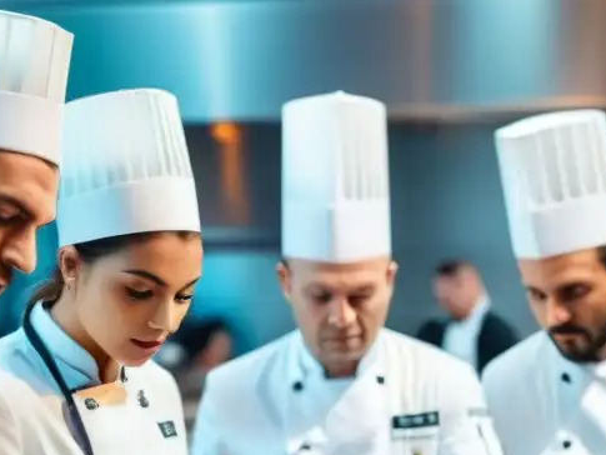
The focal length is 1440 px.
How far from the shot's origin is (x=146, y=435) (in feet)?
7.85

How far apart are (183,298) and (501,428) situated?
107 centimetres

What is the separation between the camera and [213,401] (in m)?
3.05

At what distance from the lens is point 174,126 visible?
2.50 meters

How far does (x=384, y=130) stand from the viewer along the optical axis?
10.1 ft

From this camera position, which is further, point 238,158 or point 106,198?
point 238,158

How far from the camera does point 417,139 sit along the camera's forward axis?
461 centimetres

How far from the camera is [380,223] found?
2.98 metres

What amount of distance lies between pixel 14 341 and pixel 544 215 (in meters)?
1.12

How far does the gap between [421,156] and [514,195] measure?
1.66 m

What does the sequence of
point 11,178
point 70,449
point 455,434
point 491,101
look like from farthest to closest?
point 491,101, point 455,434, point 70,449, point 11,178

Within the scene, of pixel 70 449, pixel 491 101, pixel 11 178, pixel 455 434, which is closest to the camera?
pixel 11 178

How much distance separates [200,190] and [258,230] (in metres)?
0.22

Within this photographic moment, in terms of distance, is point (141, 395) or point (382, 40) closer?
point (141, 395)

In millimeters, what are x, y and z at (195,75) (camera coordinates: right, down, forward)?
(-327, -461, 4444)

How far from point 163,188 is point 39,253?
7.02 feet

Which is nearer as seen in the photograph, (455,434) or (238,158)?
(455,434)

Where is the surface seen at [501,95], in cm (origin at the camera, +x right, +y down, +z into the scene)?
(60, -40, 439)

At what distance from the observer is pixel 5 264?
186cm

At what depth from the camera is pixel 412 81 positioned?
14.5 ft

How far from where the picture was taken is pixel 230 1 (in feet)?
14.6

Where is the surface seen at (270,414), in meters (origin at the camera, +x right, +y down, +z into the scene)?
(-0.07, 0.39, 3.02)

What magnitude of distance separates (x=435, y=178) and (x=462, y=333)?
52 centimetres
